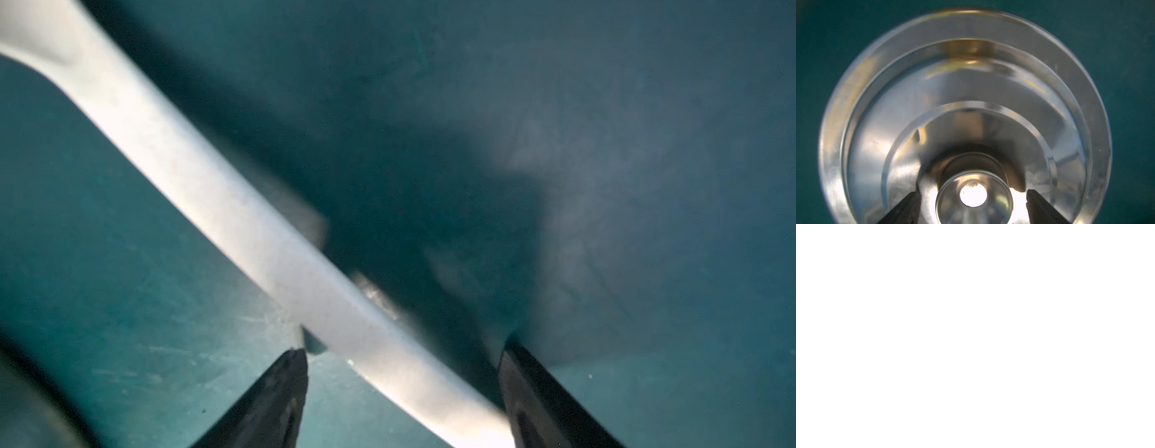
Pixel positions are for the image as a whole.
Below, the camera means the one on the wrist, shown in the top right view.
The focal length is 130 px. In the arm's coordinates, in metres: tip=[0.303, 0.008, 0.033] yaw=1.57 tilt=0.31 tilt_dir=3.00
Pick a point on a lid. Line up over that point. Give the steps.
Lid: at (931, 77)
Where the gripper would land: (973, 187)
Gap right in the picture ≈ -0.032 m
Gap up in the picture ≈ 0.077 m
Picture right, in the arm's axes = (cos(yaw), sin(yaw)) = (cos(1.57), sin(1.57)) = (0.001, 1.000)
Picture up, in the arm's axes = (-sin(yaw), cos(yaw)) = (-1.000, 0.001)
Move = gap right × picture right + gap up × picture up = -0.032 × (0.001, 1.000) + 0.077 × (-1.000, 0.001) = (-0.077, -0.032) m
Goal = tip + move = (0.303, 0.008) + (-0.077, -0.032) = (0.226, -0.024) m
Distance to move = √((-0.077)² + (-0.032)²) = 0.083 m
Lined up before moving (within 0.02 m)? 0.083 ≥ 0.02, so no
